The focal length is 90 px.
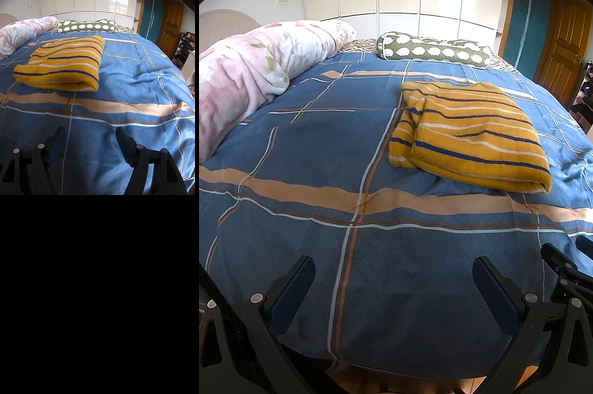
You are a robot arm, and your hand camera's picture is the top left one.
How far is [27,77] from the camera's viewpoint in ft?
0.492

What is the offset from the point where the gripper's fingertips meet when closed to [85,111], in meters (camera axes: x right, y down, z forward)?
(-0.009, -0.023, 0.020)

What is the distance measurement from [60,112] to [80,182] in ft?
0.372

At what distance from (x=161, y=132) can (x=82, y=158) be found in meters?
0.141

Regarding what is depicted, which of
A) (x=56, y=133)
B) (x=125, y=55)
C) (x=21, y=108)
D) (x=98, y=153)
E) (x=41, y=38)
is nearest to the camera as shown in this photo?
(x=56, y=133)

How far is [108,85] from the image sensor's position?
0.186m

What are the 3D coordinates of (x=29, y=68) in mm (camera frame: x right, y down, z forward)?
(-140, -64, 148)

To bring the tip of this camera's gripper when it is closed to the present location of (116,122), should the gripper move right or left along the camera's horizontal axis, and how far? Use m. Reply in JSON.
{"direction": "right", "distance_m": 0.040}

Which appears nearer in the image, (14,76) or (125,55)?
(14,76)

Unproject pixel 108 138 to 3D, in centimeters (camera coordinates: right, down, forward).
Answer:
(1.6, 5.9, 12.4)

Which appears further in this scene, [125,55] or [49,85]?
[125,55]

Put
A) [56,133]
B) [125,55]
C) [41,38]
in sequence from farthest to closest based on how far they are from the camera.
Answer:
[41,38]
[125,55]
[56,133]

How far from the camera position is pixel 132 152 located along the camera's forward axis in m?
0.067

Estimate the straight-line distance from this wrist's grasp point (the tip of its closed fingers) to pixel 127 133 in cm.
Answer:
5.8

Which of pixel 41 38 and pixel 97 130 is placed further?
pixel 41 38

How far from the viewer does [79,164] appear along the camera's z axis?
0.324ft

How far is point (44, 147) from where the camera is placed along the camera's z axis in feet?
0.207

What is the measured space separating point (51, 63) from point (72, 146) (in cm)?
15.7

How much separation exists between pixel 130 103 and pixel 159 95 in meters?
0.090

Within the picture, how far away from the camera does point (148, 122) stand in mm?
144

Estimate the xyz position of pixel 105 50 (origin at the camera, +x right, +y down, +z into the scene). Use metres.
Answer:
(0.030, -0.171, 0.308)

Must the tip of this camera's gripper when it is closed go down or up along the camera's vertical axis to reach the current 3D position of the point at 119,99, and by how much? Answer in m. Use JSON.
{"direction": "up", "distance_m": 0.041}

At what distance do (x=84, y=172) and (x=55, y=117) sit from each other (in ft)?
0.312

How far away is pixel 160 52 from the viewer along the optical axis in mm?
421

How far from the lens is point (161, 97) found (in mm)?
181

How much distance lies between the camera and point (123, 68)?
236 mm

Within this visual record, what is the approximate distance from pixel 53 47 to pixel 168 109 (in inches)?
13.30
